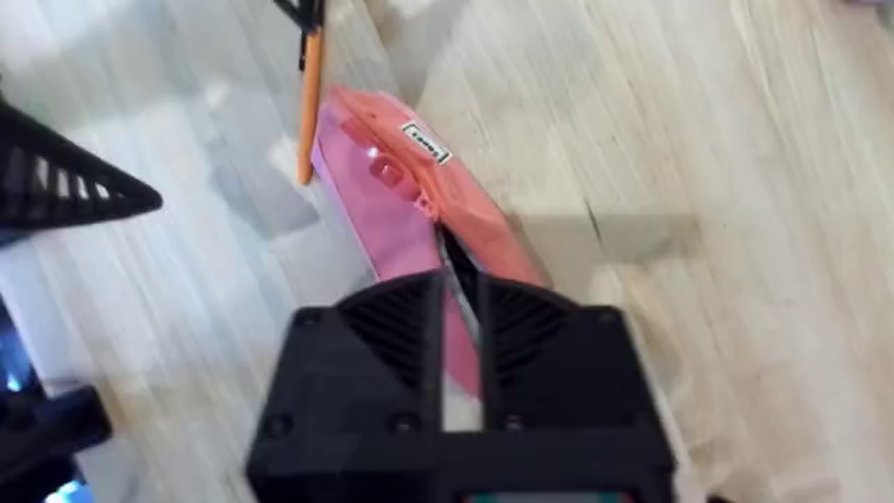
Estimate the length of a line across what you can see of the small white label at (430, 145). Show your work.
Actual span ≈ 3.4 cm
Endpoints: (406, 124), (447, 159)
Span in pixels = √((447 - 406)² + (159 - 124)²) = 54 px
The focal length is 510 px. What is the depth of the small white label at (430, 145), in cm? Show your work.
Depth = focal length × actual span / span in pixels = 510 × 3.4 / 54 = 32.1 cm
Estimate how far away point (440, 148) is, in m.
0.327
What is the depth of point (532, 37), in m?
0.360
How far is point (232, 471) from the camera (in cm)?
40.2
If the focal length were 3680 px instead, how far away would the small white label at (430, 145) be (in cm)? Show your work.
Depth = focal length × actual span / span in pixels = 3680 × 3.4 / 54 = 231.7 cm
